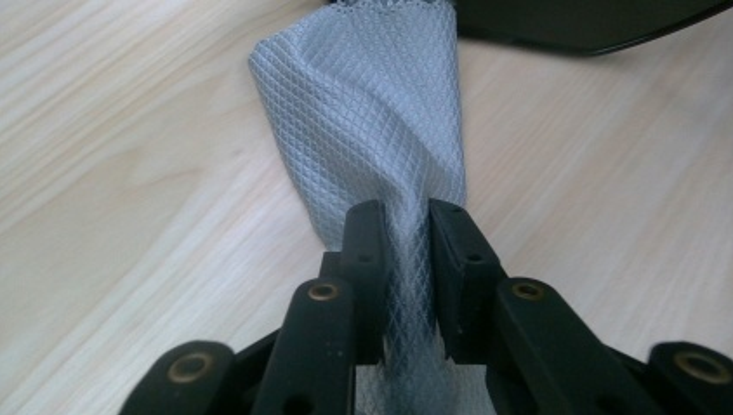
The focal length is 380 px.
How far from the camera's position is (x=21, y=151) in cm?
12.6

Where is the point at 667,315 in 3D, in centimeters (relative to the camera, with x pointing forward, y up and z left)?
(13.1, -3.8, -10.5)

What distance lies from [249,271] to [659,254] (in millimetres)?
145

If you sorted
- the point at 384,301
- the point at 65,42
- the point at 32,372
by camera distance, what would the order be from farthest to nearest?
the point at 65,42, the point at 32,372, the point at 384,301

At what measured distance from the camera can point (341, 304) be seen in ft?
0.217

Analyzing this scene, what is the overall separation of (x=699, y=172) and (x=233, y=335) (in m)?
0.181

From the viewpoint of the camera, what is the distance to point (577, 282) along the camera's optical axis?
131 mm

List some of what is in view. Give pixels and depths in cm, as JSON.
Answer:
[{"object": "grey cloth", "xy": [372, 111], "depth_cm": 10.0}]

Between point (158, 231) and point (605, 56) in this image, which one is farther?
point (605, 56)

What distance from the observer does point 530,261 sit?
0.431 ft

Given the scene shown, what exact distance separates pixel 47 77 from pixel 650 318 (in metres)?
0.229

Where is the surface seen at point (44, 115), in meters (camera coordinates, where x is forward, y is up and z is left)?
(0.130, 0.032, 0.112)

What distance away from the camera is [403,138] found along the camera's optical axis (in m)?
0.102

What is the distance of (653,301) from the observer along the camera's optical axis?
13.1 cm

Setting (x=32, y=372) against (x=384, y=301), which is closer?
(x=384, y=301)

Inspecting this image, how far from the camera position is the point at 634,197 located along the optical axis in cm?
14.0

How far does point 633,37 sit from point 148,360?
20.5 cm

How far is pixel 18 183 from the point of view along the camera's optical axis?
0.124 m
